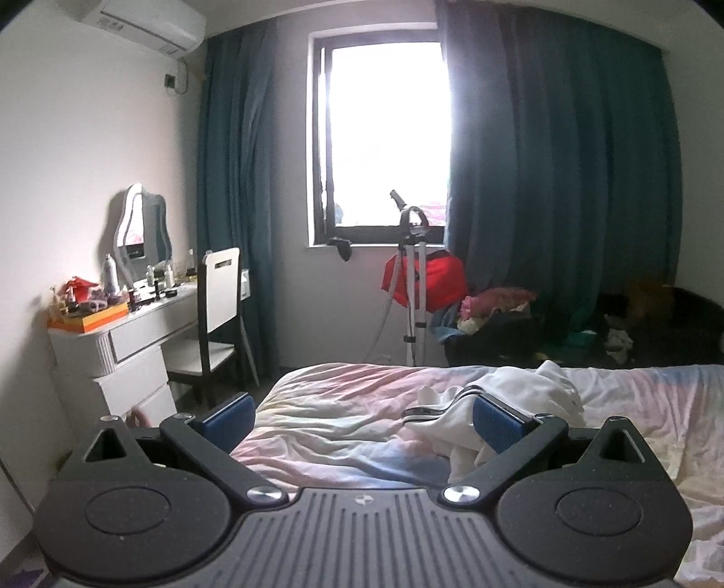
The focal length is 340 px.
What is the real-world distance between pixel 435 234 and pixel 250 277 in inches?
44.57

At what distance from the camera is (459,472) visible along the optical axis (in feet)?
1.60

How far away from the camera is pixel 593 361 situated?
3.869 feet

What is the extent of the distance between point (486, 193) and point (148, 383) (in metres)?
1.78

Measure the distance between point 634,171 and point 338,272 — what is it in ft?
6.17

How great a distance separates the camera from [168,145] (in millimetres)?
1556

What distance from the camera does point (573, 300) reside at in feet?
5.37

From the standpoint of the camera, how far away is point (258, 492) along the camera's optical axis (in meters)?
0.06

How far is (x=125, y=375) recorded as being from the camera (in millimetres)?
1004

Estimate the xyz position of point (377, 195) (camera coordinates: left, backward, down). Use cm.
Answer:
(-5.9, -192.5, -68.5)

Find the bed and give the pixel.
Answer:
[344, 399]

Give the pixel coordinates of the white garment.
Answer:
[534, 389]

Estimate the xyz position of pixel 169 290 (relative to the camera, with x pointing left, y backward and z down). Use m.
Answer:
(0.921, -1.398, -0.097)

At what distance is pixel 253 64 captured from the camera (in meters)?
1.60

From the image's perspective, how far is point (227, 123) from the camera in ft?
5.68

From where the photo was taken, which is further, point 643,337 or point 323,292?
point 323,292

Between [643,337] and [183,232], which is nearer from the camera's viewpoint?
[643,337]

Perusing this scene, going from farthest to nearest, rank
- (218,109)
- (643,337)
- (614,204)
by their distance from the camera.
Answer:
(218,109)
(614,204)
(643,337)

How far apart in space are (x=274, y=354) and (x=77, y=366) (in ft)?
4.39
